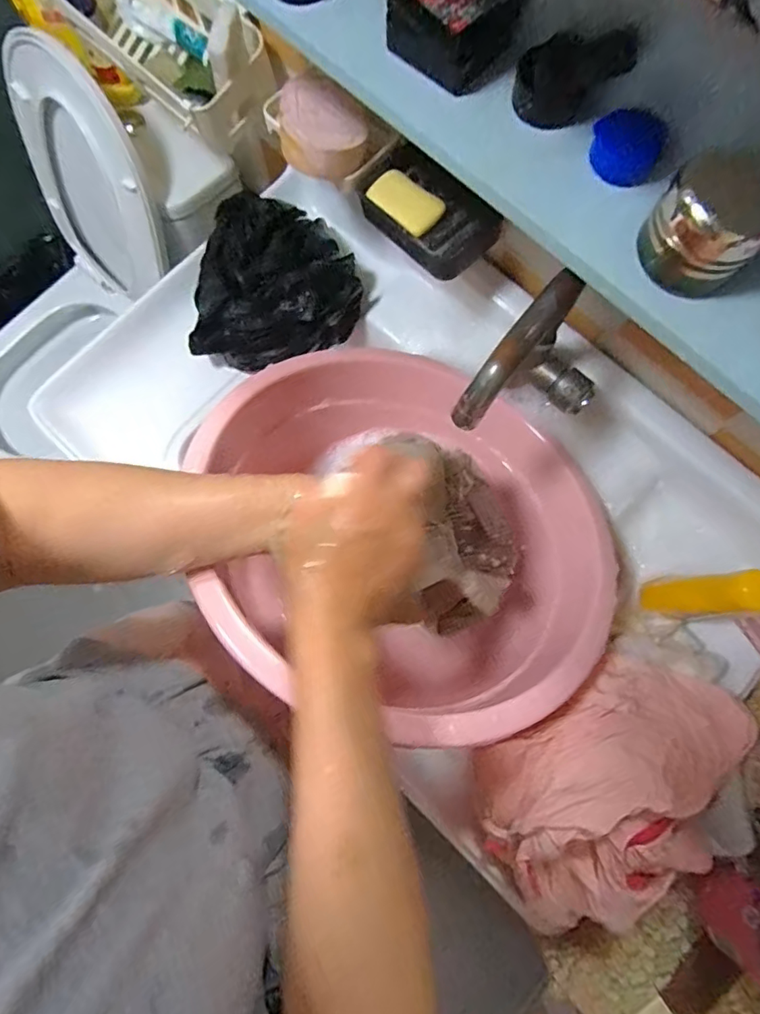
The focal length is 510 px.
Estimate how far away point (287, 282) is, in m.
0.555
